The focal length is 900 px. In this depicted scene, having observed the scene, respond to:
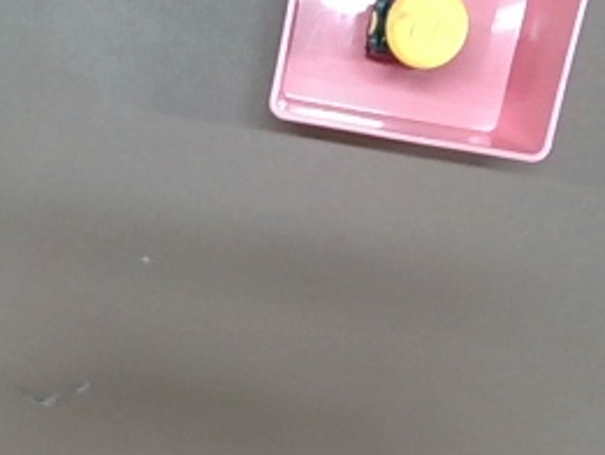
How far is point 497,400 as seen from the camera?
0.573 m

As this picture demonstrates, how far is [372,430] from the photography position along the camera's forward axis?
22.37 inches

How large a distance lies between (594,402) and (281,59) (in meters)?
0.299

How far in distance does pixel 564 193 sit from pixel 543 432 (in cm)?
15.1

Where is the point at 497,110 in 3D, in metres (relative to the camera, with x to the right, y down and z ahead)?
(0.110, -0.066, 0.543)

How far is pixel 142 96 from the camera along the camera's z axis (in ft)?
1.718

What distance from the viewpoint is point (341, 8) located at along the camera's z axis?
1.725 feet

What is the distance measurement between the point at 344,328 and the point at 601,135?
18.6 centimetres

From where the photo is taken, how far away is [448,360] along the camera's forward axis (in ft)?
1.856

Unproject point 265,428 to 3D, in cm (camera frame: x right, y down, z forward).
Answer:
(-2.4, 12.7, 56.1)

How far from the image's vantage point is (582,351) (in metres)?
0.573

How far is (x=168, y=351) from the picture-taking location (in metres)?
0.548

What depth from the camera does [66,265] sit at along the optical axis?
1.751 feet

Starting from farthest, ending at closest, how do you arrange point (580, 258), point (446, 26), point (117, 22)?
point (580, 258) > point (117, 22) > point (446, 26)

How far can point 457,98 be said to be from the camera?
540 mm

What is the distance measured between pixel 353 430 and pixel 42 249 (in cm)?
22.4

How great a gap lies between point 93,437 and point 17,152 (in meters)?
0.184

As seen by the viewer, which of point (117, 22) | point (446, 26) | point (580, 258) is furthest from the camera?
point (580, 258)

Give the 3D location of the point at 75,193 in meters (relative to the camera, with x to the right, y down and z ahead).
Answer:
(-0.136, -0.020, 0.528)

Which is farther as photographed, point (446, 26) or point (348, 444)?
point (348, 444)

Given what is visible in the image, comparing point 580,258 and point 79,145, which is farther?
point 580,258

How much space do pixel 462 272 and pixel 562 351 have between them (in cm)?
8.2
